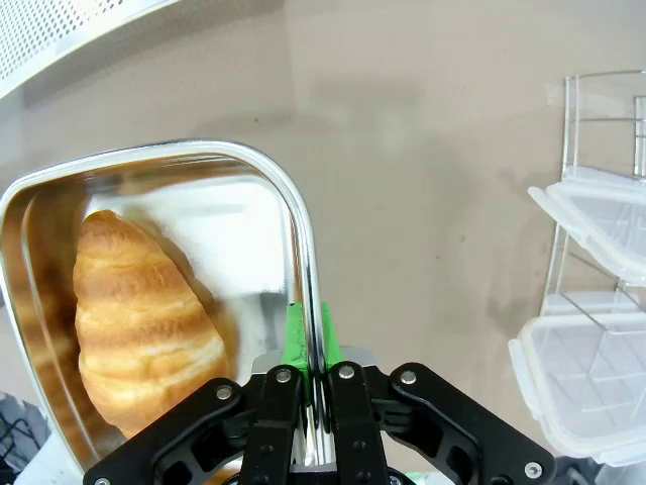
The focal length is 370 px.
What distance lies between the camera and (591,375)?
0.300 m

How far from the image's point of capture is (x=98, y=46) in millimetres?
286

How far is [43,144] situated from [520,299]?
0.525m

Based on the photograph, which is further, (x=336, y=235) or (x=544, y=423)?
(x=336, y=235)

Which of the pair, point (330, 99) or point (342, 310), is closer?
point (330, 99)

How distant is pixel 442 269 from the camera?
0.295 meters

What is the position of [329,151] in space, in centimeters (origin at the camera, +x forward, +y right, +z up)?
(28.4, 0.2, 7.7)

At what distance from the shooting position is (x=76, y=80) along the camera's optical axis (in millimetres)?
297

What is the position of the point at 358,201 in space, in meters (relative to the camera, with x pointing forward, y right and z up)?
(0.291, 0.025, 0.038)

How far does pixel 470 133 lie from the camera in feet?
0.878

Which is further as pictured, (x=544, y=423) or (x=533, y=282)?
(x=533, y=282)

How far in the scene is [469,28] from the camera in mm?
247

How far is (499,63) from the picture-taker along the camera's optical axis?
25.1 centimetres

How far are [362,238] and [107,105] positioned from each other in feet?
0.923

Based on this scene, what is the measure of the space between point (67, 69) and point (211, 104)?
7.93 inches

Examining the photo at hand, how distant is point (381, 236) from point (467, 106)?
128 millimetres

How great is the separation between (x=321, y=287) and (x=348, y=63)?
187 mm

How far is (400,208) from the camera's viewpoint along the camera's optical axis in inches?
11.34

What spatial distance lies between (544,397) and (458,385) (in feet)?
0.406

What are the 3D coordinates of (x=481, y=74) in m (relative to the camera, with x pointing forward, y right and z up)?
(0.255, 0.125, 0.141)

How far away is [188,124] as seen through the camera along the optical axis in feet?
0.965
